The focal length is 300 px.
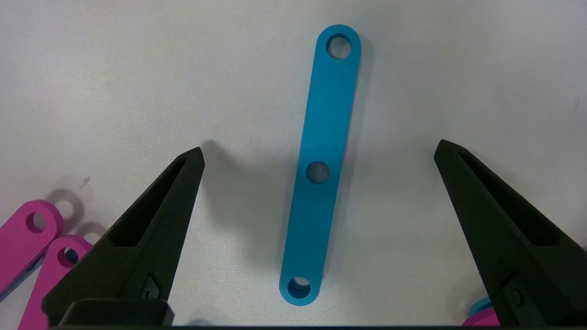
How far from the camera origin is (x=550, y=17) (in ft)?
0.403

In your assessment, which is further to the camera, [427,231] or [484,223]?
[427,231]

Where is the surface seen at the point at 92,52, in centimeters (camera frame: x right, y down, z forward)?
(-9.1, -5.2, 13.2)

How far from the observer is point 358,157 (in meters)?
0.131

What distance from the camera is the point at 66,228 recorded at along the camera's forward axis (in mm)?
141

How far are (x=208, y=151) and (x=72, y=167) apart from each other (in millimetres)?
66

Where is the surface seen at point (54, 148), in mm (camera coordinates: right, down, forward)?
(-112, -10, 138)

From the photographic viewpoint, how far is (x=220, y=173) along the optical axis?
5.32 inches

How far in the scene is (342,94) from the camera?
0.120m

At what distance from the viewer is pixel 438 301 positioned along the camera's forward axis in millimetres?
136

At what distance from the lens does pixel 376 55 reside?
0.416 ft

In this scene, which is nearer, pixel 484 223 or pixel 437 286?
pixel 484 223

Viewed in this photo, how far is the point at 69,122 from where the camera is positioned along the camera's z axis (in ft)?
0.446

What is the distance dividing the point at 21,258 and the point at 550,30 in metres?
0.249

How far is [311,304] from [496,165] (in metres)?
0.104

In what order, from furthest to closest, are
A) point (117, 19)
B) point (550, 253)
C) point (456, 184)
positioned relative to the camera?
point (117, 19), point (456, 184), point (550, 253)

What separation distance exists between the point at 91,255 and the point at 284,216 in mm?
77

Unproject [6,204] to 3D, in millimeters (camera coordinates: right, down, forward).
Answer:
(-139, 17, 142)

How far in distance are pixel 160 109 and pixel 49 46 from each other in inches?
2.24

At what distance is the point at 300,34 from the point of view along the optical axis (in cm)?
12.7

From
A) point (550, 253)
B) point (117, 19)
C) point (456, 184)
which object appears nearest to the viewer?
point (550, 253)

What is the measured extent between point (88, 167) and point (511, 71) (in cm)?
19.2
